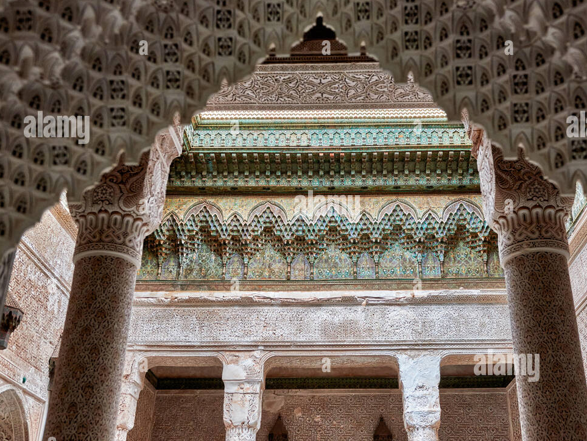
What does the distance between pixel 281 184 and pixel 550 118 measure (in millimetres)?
5439

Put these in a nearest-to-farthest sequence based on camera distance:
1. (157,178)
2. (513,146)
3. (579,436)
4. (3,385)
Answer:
(513,146) < (579,436) < (157,178) < (3,385)

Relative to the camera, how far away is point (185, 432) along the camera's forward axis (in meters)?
9.60

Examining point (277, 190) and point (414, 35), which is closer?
point (414, 35)

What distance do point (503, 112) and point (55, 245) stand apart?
5.47 m

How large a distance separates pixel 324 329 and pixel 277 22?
207 inches

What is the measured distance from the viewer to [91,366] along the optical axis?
4.00 metres

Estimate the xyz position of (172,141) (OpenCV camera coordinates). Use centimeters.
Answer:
(-93, -61, 516)

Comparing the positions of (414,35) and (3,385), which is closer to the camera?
(414,35)

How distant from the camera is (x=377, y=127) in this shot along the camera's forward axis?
793cm

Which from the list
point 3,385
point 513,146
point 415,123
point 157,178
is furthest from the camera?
point 415,123

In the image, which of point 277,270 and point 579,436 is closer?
point 579,436

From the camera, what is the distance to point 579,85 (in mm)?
2904

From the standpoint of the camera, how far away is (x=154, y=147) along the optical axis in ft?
15.7

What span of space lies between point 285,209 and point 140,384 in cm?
273

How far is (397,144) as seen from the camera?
785 cm

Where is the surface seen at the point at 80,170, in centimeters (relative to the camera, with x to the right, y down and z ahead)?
(-98, -23, 311)

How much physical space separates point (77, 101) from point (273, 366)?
598cm

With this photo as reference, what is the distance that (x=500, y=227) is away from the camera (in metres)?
4.50

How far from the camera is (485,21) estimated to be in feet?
10.2

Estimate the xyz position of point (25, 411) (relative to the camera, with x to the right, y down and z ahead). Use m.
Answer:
(-2.70, 1.92, 6.77)

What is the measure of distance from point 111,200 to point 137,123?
1.48 m

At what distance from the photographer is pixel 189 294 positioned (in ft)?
26.8
